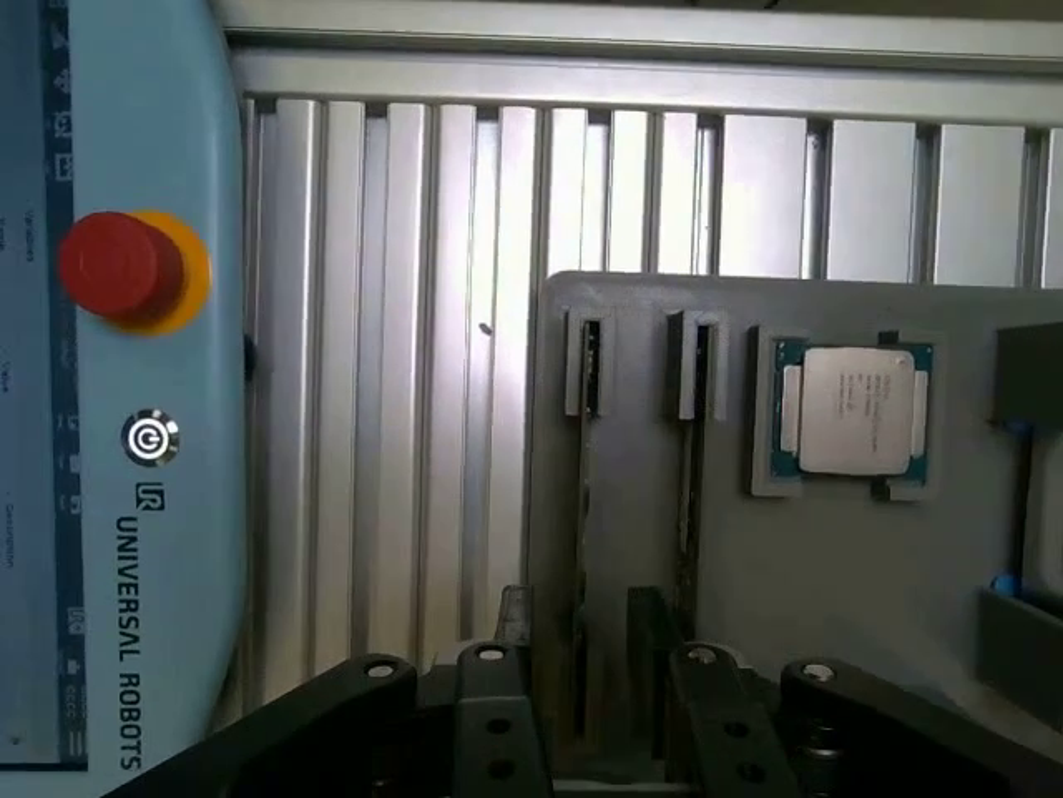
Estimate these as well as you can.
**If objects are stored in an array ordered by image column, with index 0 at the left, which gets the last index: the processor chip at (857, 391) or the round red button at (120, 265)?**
the processor chip

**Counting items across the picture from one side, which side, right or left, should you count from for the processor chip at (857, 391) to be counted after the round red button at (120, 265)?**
left

